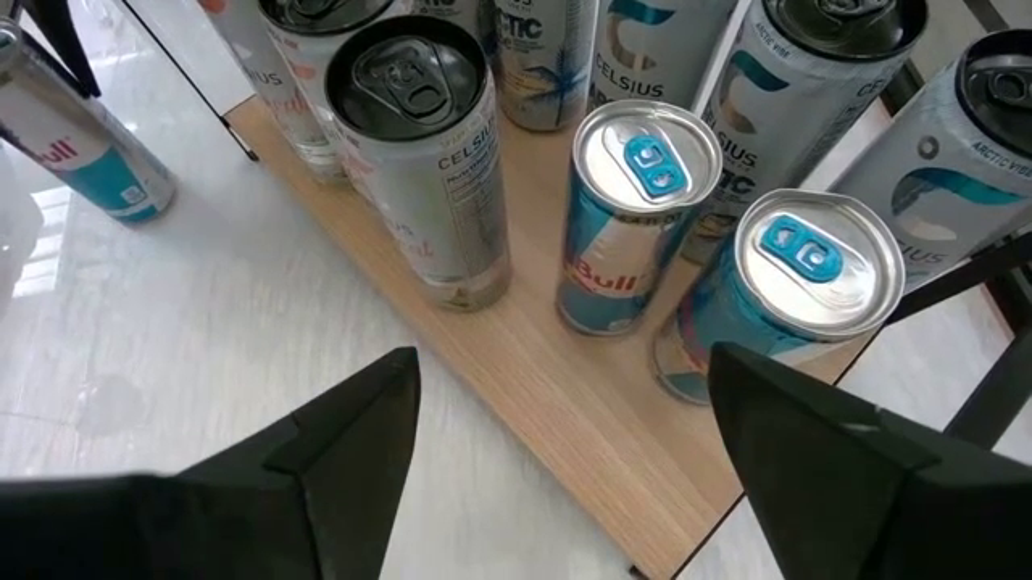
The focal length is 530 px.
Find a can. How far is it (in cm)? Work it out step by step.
Location: (647, 147)
Edge pixels: (568, 212), (687, 224)
Span in pixels = √((687 - 568)² + (224 - 212)²) = 120 px
Actual span ≈ 4.3 cm
Distance from the camera = focal length · actual span / span in pixels = 530 · 4.3 / 120 = 19.0 cm
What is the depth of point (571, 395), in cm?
28.4
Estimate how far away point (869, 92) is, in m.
0.185
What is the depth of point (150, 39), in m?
0.470
